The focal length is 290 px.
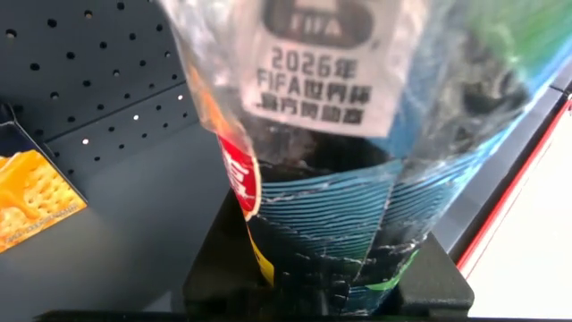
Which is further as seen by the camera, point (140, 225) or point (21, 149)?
point (140, 225)

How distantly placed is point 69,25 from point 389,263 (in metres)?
0.238

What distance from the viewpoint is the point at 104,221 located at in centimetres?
23.6

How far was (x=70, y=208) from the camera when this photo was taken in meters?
0.230

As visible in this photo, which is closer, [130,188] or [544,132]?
[130,188]

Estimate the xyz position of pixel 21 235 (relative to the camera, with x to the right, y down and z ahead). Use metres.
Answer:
(-0.195, 0.053, 0.213)

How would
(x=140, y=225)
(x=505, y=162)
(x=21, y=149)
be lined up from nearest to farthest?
(x=21, y=149) < (x=140, y=225) < (x=505, y=162)

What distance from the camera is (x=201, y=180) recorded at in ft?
0.923

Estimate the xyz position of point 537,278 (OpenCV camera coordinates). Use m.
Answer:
(0.215, 0.097, 0.246)

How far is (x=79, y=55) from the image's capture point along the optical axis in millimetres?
201

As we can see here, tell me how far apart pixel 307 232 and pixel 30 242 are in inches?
10.18

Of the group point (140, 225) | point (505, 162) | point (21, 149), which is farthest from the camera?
point (505, 162)

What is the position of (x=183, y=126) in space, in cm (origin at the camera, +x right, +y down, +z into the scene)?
(-10.8, -4.0, 30.8)

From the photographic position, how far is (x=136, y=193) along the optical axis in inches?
10.13

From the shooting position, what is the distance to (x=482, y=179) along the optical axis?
32.2 centimetres

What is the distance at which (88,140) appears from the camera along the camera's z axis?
0.239 meters

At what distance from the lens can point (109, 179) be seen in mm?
260

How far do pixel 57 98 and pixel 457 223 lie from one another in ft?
1.156

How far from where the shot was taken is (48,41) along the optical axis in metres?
0.186

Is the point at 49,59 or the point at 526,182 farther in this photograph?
the point at 526,182

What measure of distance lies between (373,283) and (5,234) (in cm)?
26.0

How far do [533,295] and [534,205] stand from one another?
0.342 feet
